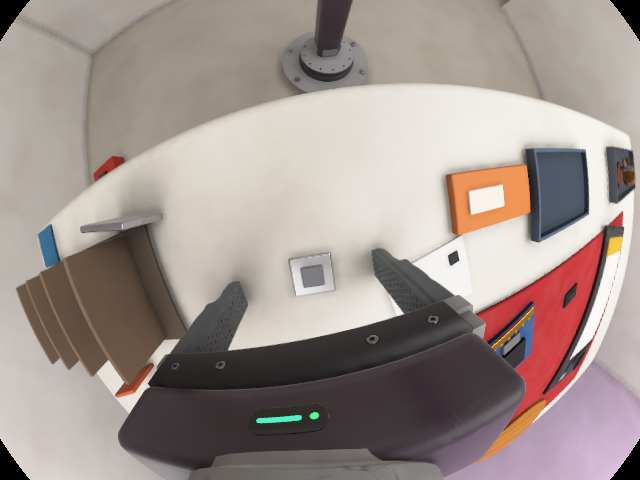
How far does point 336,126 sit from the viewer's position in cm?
16.2

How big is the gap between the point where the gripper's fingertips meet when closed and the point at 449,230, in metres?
0.14

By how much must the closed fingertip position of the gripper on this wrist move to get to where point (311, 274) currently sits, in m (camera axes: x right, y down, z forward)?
(0.004, -0.005, -0.003)

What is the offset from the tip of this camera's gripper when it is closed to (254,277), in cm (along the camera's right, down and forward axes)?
(-4.5, -0.1, 0.2)

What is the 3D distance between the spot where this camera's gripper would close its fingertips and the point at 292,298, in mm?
24

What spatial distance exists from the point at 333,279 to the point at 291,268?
3.6 cm

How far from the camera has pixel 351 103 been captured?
0.16 m

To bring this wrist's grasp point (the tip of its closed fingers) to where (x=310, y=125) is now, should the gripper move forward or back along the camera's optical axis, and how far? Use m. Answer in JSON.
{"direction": "back", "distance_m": 0.022}

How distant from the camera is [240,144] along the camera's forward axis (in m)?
0.16

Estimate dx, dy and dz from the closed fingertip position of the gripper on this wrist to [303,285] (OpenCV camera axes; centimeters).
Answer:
(-0.3, 0.5, -0.1)

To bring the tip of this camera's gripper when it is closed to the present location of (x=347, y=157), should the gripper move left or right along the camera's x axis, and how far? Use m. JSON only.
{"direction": "right", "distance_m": 0.032}

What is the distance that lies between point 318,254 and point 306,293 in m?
0.04

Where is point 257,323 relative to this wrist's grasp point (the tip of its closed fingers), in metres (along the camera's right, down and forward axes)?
(-0.047, 0.045, 0.012)

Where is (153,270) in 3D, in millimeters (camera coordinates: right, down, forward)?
(-153, 28, 168)

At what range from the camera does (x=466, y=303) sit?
0.254 ft

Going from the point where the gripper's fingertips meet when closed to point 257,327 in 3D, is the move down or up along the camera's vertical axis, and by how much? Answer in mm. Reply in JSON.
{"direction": "down", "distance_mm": 49}

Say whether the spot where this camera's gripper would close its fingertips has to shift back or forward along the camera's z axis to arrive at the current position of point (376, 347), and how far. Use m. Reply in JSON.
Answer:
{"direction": "back", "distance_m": 0.123}

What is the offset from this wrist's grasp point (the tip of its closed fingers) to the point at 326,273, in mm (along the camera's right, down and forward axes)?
(16, -5, 0)

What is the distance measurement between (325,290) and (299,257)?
3.6cm

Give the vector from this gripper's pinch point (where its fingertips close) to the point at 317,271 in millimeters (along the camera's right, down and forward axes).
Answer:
(8, -7, -4)
